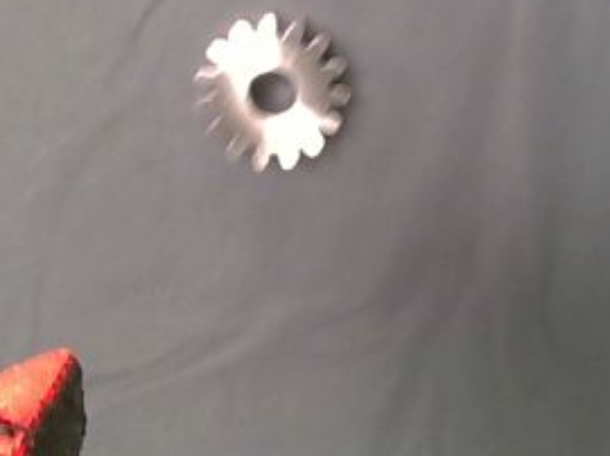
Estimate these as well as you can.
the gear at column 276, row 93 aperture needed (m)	0.044
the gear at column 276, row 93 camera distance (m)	0.297
